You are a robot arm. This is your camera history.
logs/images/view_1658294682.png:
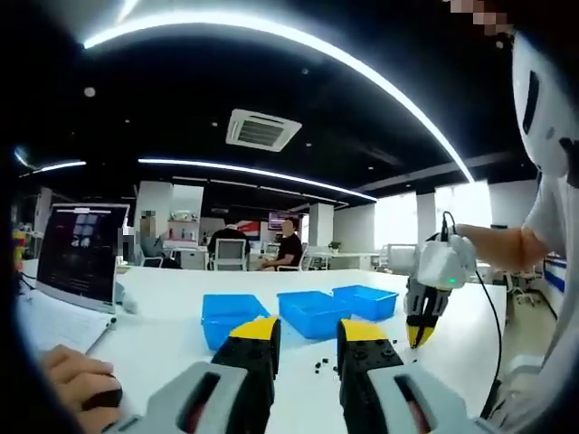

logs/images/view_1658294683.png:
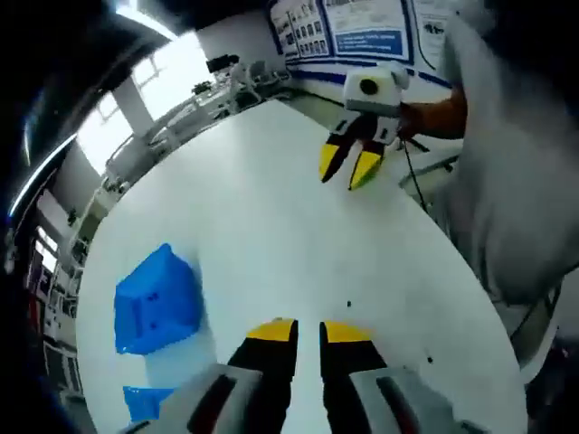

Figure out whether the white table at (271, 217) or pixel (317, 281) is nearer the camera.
pixel (317, 281)
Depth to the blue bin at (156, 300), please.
0.22 meters
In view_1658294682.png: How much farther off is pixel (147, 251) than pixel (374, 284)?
1.01 meters
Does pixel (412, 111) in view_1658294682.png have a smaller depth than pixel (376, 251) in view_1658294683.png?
no
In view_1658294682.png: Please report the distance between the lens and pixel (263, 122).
2.14 meters
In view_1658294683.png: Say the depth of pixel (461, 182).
0.23 meters
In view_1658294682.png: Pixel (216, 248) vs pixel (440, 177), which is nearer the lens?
pixel (216, 248)
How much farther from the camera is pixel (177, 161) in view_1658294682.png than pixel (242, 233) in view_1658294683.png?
2.75 meters
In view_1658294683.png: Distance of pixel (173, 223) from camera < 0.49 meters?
yes
